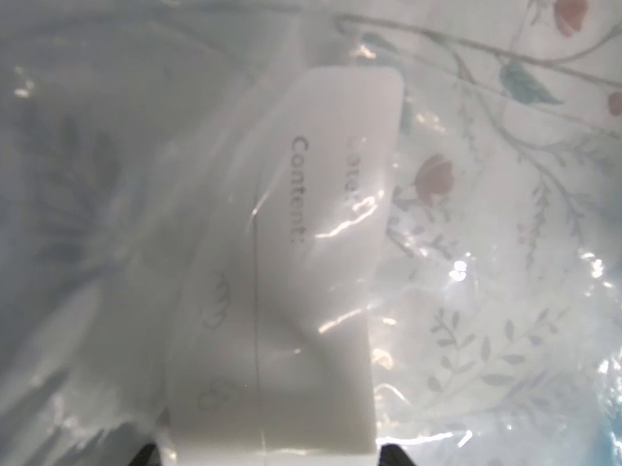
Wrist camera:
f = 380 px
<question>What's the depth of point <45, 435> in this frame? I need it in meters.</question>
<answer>About 0.079 m.</answer>
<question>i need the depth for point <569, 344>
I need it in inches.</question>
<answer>About 5.3 in.</answer>
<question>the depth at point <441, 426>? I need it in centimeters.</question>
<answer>About 12.4 cm.</answer>
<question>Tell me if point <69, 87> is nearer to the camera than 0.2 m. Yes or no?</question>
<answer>Yes.</answer>
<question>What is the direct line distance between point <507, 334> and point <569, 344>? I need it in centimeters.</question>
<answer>About 2.8 cm.</answer>
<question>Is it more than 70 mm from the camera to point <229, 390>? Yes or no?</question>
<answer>Yes.</answer>
